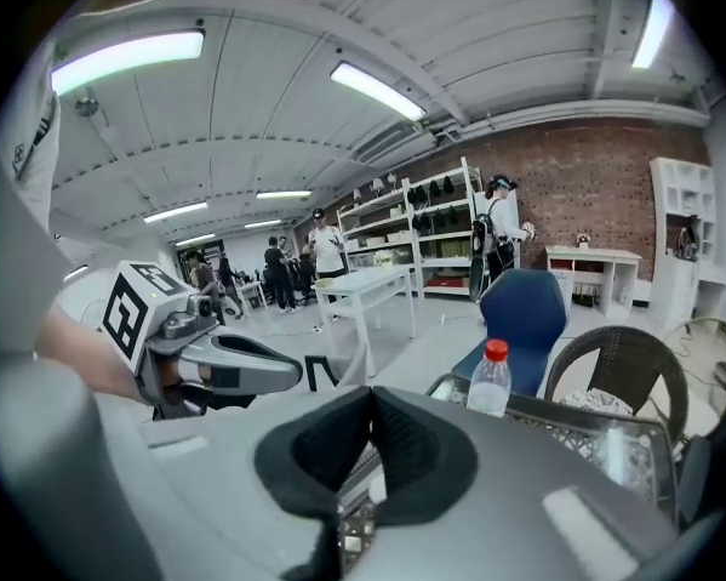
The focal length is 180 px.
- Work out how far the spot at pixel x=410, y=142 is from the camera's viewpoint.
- 2.45 metres
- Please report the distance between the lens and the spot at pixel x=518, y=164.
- 1.84 metres
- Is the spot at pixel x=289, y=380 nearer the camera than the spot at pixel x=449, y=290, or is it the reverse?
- the spot at pixel x=289, y=380
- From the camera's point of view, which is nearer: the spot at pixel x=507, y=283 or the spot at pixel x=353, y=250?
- the spot at pixel x=507, y=283
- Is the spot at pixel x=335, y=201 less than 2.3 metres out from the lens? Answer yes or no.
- no
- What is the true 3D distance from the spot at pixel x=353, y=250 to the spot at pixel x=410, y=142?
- 2.45 metres
